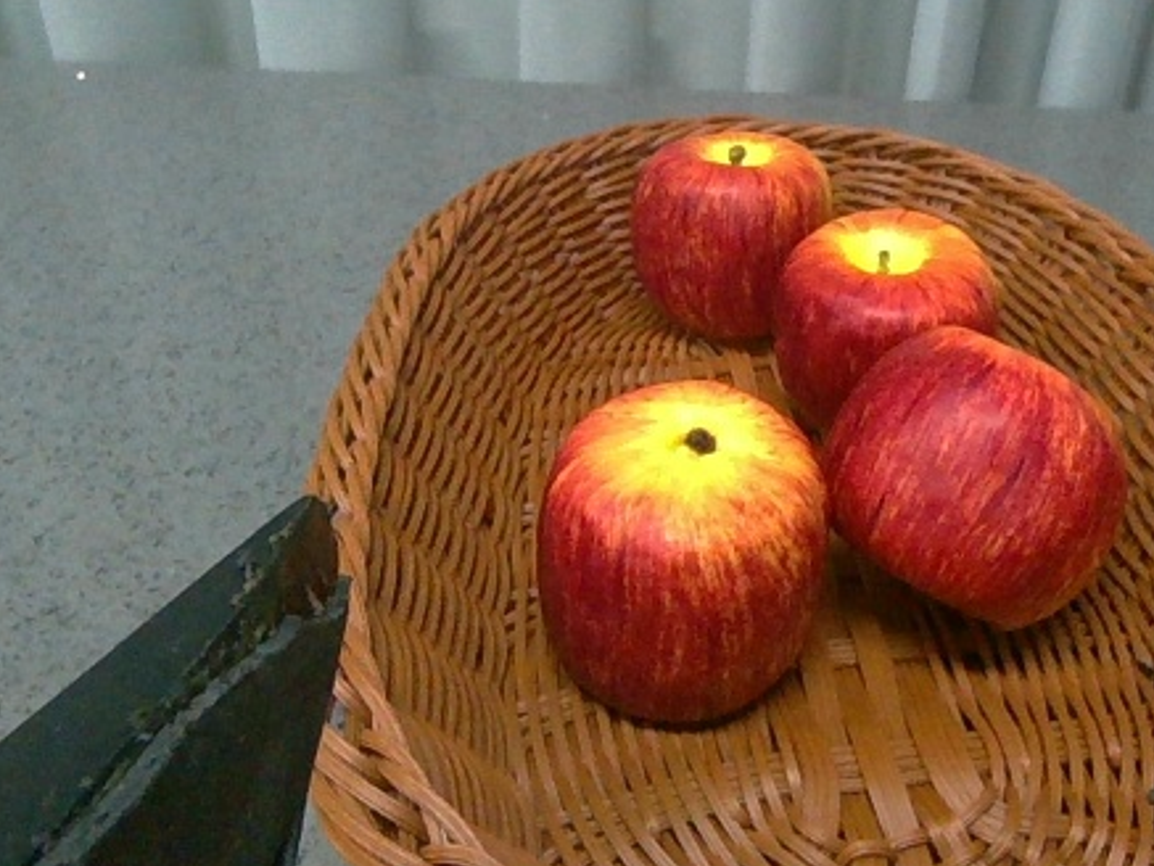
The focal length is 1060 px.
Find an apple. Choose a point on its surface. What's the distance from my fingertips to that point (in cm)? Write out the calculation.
Where the fingertips would meet: pixel (771, 478), depth ~ 10.2 cm
Apple: pixel (685, 510), depth ~ 22.1 cm
Forward = object depth - fingertip depth = 22.1 - 10.2 = 11.9 cm
Right of the fingertips ~ -0.6 cm
Down from the fingertips ~ 2.8 cm
Straight-line distance = sqrt(forward**2 + right**2 + down**2) = sqrt(11.9**2 + (-0.6)**2 + 2.8**2) = 12.2 cm
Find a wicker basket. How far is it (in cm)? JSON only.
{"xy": [938, 759], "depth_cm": 23.6}
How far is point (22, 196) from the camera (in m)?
0.500
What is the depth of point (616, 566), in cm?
21.8
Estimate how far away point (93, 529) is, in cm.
30.5
